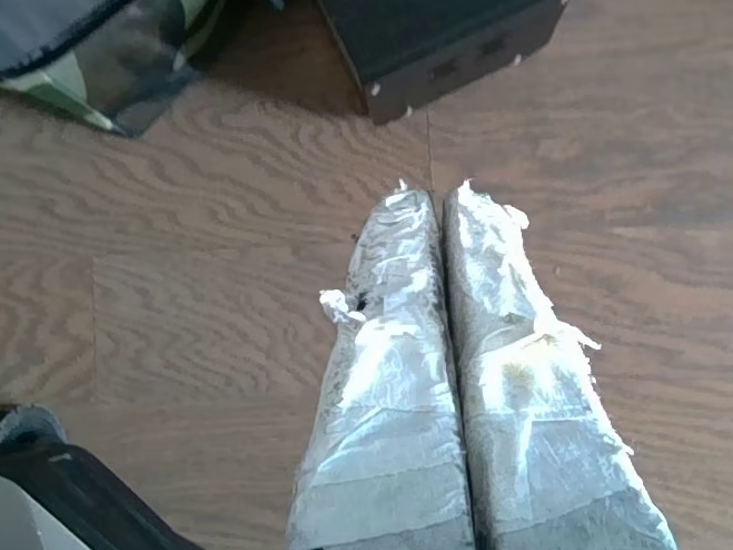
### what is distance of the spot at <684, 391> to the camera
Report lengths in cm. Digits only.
59.3

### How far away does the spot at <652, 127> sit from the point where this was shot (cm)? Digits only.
60.8

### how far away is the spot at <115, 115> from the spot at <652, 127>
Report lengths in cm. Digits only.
45.5

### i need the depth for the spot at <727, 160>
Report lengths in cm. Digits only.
60.0

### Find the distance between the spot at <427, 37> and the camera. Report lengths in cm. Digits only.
48.5

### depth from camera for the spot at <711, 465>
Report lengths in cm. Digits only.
58.9

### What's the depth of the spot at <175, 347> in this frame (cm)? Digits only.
63.1

